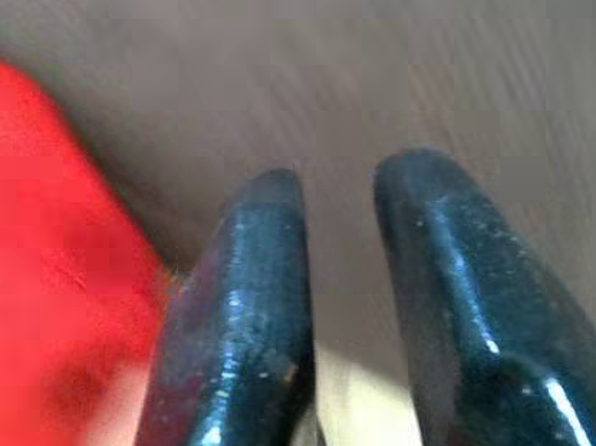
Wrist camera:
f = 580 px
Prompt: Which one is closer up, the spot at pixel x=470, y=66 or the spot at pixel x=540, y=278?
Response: the spot at pixel x=540, y=278

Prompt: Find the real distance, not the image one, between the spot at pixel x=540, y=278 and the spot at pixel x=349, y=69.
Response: approx. 3.9 in

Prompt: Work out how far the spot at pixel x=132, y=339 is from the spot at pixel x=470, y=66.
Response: approx. 4.4 in

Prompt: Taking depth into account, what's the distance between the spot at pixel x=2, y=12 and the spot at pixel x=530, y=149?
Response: approx. 6.2 in

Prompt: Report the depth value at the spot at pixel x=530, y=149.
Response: approx. 5.8 in

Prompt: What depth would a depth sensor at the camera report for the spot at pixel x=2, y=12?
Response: approx. 6.6 in

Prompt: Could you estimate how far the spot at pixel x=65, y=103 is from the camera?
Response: approx. 6.7 in

